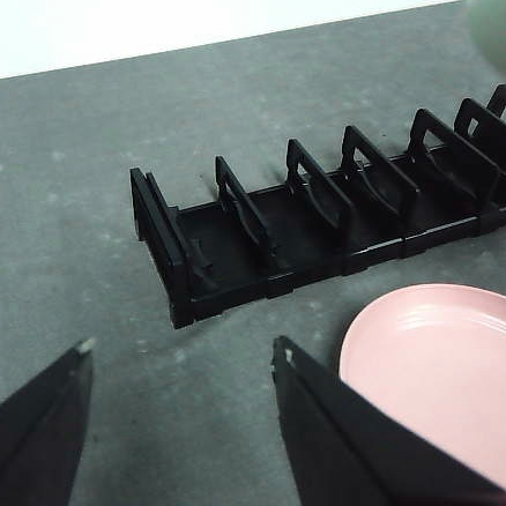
Would a 40 centimeters advance of the TCP along its approach vector fall short of the pink plate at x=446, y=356? (yes/no)
=> no
How far is the rack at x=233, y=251 in front of your fingers, counting only the gripper's forward direction, in centimeters?
=> 33.9
The rack is to the right of the end effector, true? (yes/no)
=> yes
To center the pink plate on the gripper's axis, what sideways and vertical motion is required, in centimeters?
=> 19.6 right, 15.8 down
